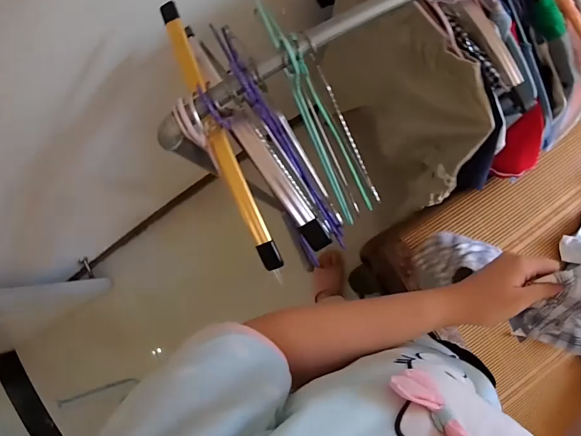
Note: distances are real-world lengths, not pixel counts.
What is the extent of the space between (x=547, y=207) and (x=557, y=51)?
443 mm

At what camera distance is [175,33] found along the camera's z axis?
1.525 ft

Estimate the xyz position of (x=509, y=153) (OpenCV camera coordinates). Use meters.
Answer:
(0.384, -0.115, 0.607)

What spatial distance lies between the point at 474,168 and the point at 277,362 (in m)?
0.533

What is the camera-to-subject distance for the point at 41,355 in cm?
149.2

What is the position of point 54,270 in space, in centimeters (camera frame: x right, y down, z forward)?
(-86.2, 18.9, 122.9)

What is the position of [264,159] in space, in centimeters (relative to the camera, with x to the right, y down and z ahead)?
(-3.2, -7.1, 47.7)

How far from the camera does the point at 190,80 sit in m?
0.484

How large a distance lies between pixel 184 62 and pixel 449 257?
518 millimetres

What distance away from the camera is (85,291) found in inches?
49.37

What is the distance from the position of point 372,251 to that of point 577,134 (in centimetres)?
64.1

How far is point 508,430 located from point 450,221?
0.668 m

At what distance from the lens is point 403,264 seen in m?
0.838

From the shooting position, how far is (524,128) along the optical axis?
0.560 metres

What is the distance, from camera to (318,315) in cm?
36.5

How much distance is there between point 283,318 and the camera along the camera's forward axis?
0.370m

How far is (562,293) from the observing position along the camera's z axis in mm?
331
